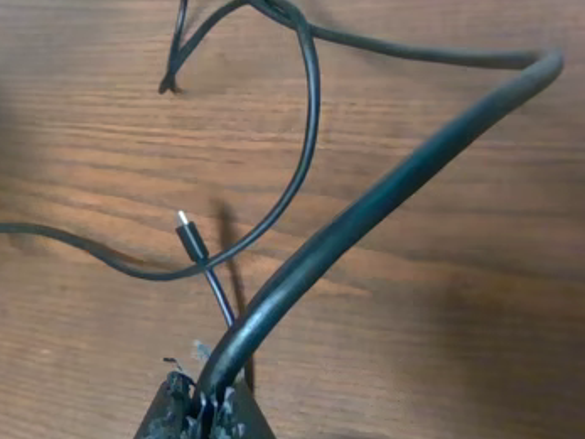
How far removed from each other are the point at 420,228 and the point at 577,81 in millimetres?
110

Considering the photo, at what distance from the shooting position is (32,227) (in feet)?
0.998

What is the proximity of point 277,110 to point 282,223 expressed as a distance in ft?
0.235

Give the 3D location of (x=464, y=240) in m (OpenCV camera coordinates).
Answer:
(0.078, 0.010, 0.272)

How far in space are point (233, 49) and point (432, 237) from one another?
16.7 centimetres

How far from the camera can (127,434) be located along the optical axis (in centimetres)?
24.8

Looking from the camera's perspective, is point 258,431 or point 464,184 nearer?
point 258,431

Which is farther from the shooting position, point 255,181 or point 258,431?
point 255,181

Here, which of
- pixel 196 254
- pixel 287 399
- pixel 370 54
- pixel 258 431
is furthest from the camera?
pixel 370 54

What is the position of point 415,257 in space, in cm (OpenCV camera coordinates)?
(5.6, 1.8, 27.1)

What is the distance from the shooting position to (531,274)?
261 millimetres

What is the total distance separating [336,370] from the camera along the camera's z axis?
252 mm

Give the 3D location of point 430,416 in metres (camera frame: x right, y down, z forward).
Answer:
(0.056, 0.082, 0.240)

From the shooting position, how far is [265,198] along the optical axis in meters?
0.294

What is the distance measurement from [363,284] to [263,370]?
0.203 feet

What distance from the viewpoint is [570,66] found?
30.4 centimetres

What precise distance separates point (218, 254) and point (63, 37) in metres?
0.214

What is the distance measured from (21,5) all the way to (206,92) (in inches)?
7.46

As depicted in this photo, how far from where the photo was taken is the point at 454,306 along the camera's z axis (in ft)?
0.850

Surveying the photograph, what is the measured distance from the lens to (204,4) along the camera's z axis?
0.364 meters

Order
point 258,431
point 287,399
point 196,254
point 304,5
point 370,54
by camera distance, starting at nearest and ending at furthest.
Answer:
point 258,431, point 287,399, point 196,254, point 370,54, point 304,5

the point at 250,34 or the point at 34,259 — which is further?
the point at 250,34

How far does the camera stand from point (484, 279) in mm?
263
